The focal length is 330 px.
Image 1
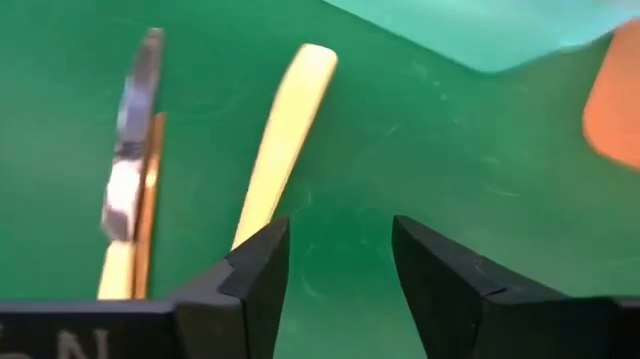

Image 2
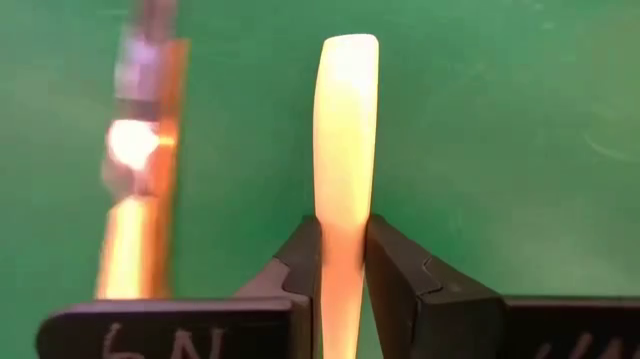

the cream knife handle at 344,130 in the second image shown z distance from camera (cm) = 10
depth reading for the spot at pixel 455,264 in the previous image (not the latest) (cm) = 7
